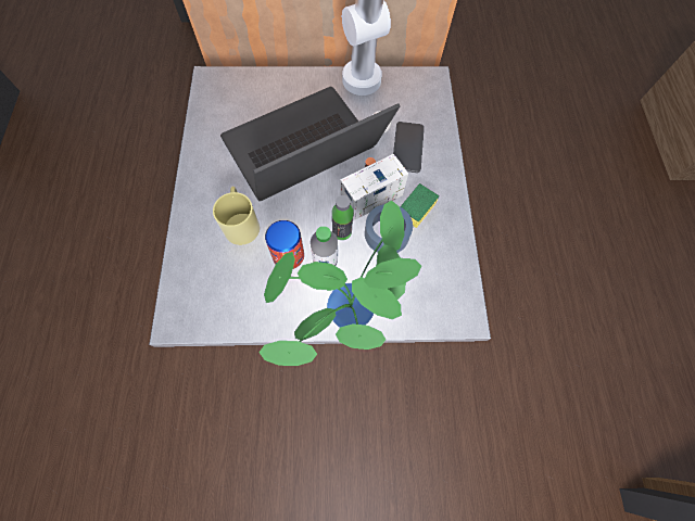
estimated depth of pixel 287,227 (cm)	85.2
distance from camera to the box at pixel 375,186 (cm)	91.2
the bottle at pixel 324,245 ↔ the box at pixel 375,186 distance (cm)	19.2
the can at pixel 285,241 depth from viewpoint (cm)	84.0
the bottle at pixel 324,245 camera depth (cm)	83.1
